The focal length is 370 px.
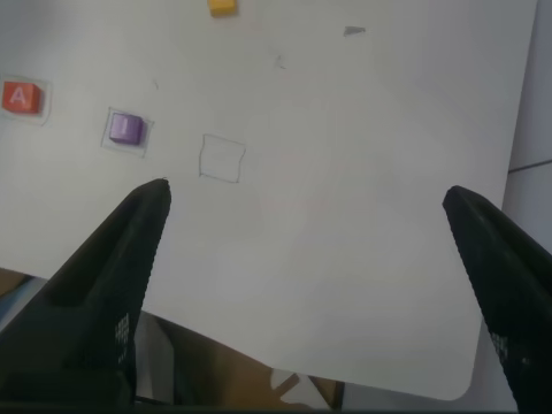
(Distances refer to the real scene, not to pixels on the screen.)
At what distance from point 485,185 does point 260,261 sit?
306mm

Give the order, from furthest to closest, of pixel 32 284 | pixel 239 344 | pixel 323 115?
pixel 32 284
pixel 323 115
pixel 239 344

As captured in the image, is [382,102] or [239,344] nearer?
[239,344]

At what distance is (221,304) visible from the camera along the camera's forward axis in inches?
16.77

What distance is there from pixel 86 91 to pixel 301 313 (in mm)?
354

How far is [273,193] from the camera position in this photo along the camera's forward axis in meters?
0.444

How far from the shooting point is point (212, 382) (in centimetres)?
106.6

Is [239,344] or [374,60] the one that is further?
[374,60]

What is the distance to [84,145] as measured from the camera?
0.419 meters

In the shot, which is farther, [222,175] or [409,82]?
[409,82]

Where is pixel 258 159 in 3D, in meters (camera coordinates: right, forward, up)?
(-0.021, 0.445, 0.056)

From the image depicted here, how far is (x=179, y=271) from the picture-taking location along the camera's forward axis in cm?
42.3

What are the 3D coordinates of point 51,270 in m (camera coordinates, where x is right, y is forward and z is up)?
(-0.246, 0.406, -0.070)

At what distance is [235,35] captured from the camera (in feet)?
1.482

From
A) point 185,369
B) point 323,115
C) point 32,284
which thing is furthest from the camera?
point 185,369

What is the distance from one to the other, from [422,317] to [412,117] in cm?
25.0

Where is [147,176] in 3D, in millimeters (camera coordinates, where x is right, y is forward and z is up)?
(-146, 426, 35)

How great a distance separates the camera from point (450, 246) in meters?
0.467

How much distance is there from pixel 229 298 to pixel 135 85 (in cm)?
26.8

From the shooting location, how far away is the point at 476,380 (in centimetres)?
47.3

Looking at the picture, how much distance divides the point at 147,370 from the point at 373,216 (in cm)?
67.9

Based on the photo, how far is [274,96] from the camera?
453 millimetres

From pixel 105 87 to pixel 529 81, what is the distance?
0.544 meters
